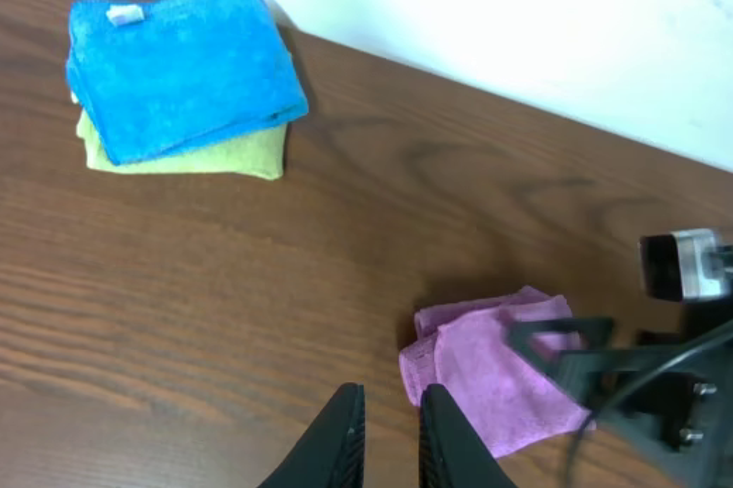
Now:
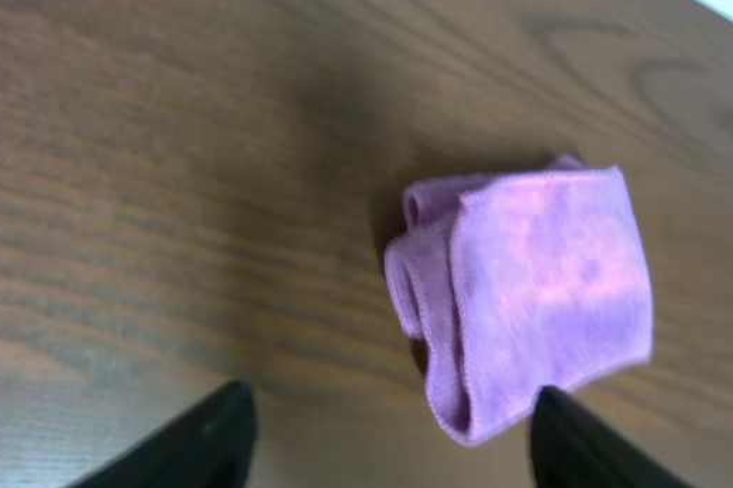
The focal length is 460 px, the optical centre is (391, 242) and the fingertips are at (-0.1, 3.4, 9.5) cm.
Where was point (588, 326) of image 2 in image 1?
[532, 403]
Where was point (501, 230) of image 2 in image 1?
[471, 341]
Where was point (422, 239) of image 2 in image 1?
[419, 347]
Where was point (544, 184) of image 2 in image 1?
[500, 313]
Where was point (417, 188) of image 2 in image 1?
[422, 313]
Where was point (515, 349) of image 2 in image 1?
[482, 417]
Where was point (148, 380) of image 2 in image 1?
[265, 425]
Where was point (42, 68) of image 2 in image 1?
[218, 252]
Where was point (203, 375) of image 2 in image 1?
[294, 424]
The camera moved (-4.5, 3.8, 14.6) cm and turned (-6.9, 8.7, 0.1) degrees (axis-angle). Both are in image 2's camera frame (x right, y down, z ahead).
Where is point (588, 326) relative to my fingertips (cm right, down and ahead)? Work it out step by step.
Same point in image 1: (532, 403)
Lens distortion: small
Without the rotation = (532, 403) rotated by (6.9, -8.7, -0.1) degrees = (455, 339)
Shift in x = 455 - 588 = -133 px
Pixels from centre = 455 - 391 = 64 px
Depth = (focal length * move right - pixels from centre * move ahead) / shift = (460 * (-4.5) - 64 * 14.6) / (-133) = (-2070 - 934.4) / (-133) = -3004.4 / (-133) = 22.6 cm
Right of the camera = (x - centre x) * depth / focal length = (588 - 391) * 22.6 / 460 = 9.7 cm
Down from the camera = (y - centre y) * depth / focal length = (326 - 242) * 22.6 / 460 = 4.1 cm
From the fingertips = (right, down, depth) - fingertips = (9.7, 4.1, 22.6) - (-0.1, 3.4, 9.5) = (9.8, 0.7, 13.1) cm
Would the fingertips close on that exact spot? no
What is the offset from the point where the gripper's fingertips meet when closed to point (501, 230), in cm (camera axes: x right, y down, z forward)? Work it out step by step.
Same point in image 1: (471, 341)
Lens distortion: small
Without the rotation = (471, 341) rotated by (6.9, -8.7, -0.1) degrees = (400, 283)
Shift in x = 400 - 501 = -101 px
Pixels from centre = 400 - 391 = 9 px
Depth = (focal length * move right - pixels from centre * move ahead) / shift = (460 * (-4.5) - 9 * 14.6) / (-101) = (-2070 - 131.4) / (-101) = -2201.4 / (-101) = 21.8 cm
Right of the camera = (x - centre x) * depth / focal length = (501 - 391) * 21.8 / 460 = 5.2 cm
Down from the camera = (y - centre y) * depth / focal length = (230 - 242) * 21.8 / 460 = -0.6 cm
From the fingertips = (right, down, depth) - fingertips = (5.2, -0.6, 21.8) - (-0.1, 3.4, 9.5) = (5.3, -4.0, 12.3) cm
Would the fingertips close on that exact spot? no
